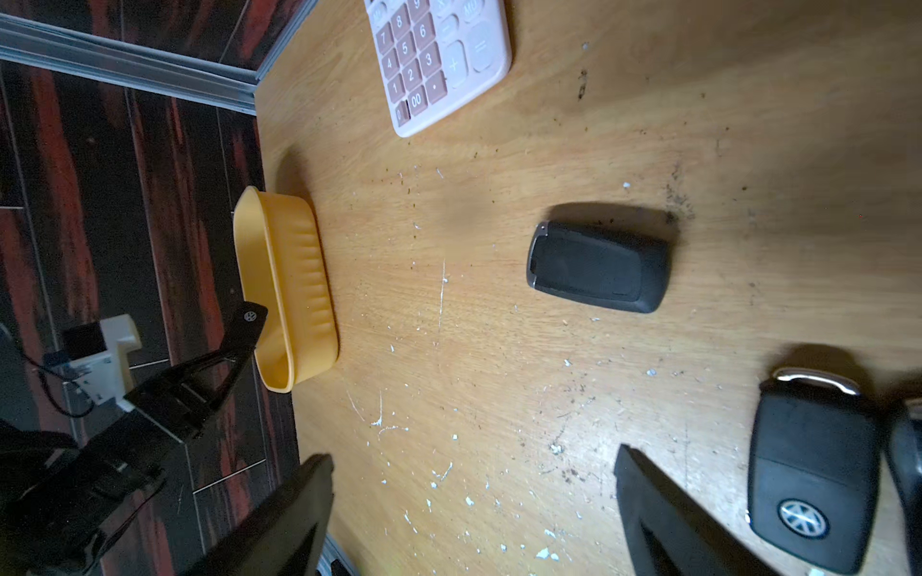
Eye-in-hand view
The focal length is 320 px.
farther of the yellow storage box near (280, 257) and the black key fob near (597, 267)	The yellow storage box.
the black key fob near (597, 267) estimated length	7.2 centimetres.
